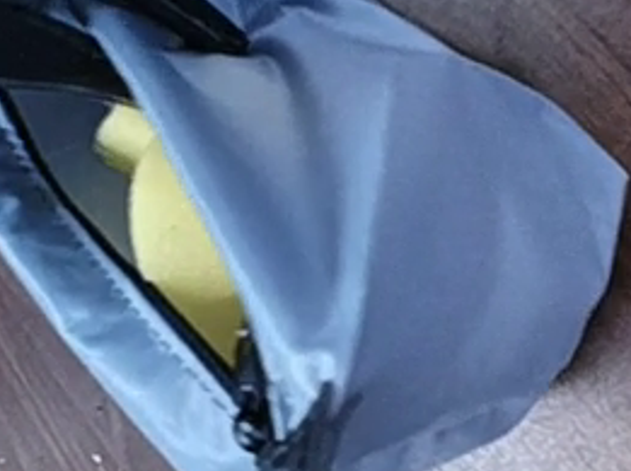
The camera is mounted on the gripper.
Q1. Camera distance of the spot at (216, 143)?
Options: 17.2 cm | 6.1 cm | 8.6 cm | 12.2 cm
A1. 12.2 cm

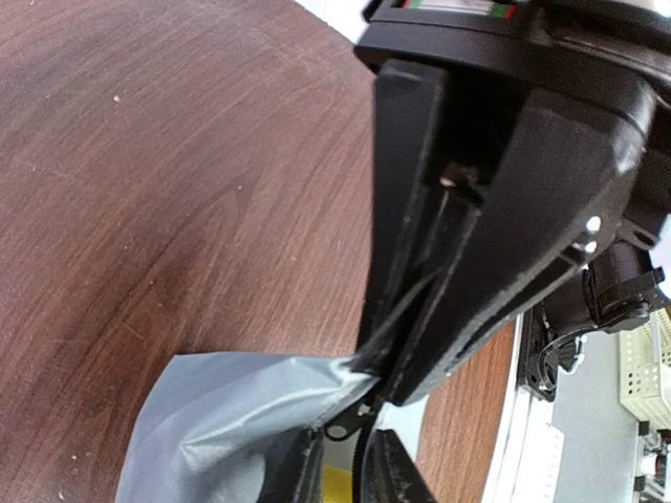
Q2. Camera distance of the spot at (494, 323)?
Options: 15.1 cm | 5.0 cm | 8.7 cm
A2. 8.7 cm

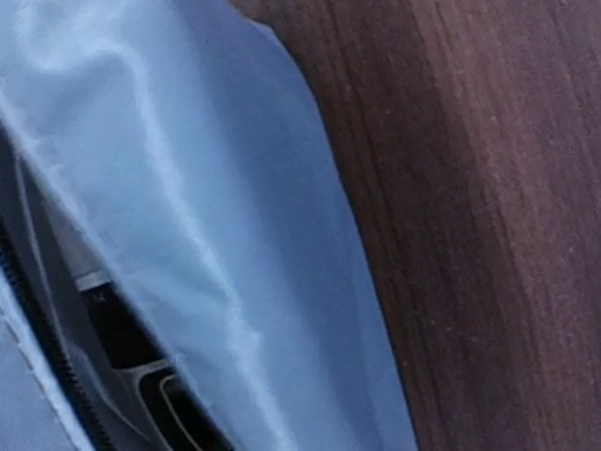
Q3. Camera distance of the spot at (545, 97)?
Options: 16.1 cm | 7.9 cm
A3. 16.1 cm

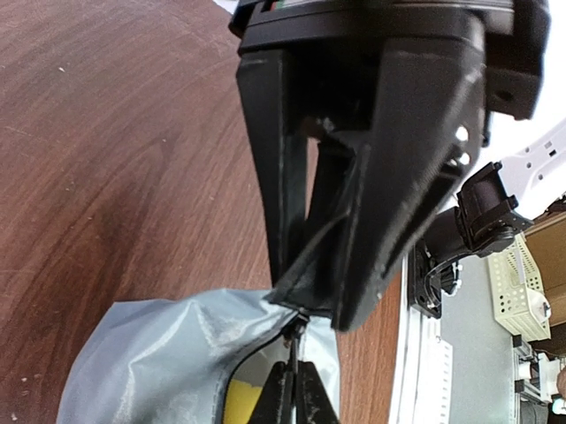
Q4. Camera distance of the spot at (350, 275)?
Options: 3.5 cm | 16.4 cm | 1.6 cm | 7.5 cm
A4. 7.5 cm

